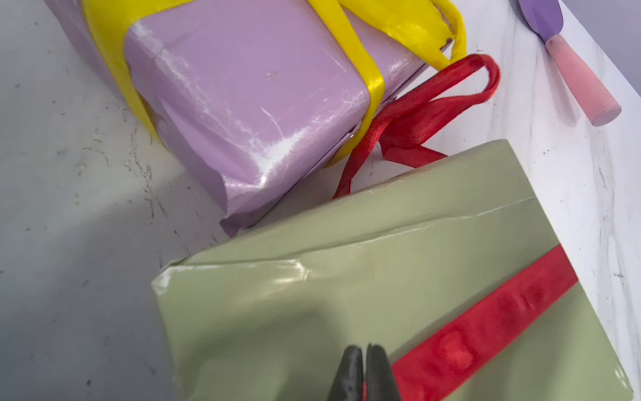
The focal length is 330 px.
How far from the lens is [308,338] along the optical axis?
0.357ft

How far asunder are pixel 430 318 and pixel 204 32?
0.124 metres

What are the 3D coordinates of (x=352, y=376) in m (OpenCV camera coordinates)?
(0.008, 0.040, 0.083)

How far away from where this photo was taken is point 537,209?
5.93 inches

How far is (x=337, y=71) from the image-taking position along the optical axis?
4.96 inches

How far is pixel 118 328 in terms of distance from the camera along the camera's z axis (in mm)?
156

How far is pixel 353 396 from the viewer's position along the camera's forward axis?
0.251 ft

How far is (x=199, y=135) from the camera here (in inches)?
4.37

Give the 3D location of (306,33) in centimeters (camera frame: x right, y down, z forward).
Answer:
(-0.5, -6.1, 12.7)

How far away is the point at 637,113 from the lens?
0.337 m

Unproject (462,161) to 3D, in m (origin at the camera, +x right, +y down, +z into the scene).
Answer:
(0.068, -0.017, 0.146)

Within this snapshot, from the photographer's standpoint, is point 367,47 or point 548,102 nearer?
point 367,47

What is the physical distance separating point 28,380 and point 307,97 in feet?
0.473

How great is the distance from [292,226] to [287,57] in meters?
0.058

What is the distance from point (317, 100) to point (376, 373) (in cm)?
8.4

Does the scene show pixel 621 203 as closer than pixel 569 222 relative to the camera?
No

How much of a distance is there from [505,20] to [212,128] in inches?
13.11

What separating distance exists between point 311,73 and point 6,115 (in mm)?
141

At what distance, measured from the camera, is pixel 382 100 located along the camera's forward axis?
14.1 centimetres

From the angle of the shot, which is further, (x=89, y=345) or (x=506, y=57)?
(x=506, y=57)

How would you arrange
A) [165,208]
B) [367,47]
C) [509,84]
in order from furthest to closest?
[509,84]
[165,208]
[367,47]

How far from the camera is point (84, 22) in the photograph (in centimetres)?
12.0

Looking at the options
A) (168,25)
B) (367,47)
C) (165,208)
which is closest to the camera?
(168,25)
